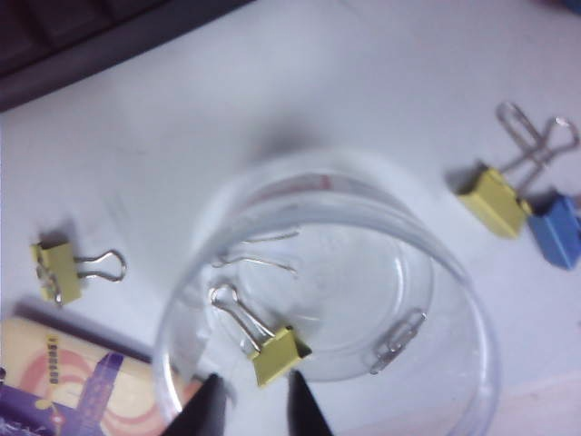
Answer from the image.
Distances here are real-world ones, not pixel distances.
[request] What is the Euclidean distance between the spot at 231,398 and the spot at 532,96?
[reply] The distance is about 181 mm.
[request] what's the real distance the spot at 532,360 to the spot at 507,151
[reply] About 96 mm, straight-line.
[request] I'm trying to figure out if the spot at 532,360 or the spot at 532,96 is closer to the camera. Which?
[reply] The spot at 532,96 is closer.
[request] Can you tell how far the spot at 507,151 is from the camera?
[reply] It's 160 mm away.
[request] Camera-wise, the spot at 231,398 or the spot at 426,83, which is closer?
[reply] It looks like the spot at 426,83 is nearer.
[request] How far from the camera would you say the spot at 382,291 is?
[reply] Maybe 179 mm.
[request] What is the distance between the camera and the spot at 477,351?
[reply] The depth is 185 mm.
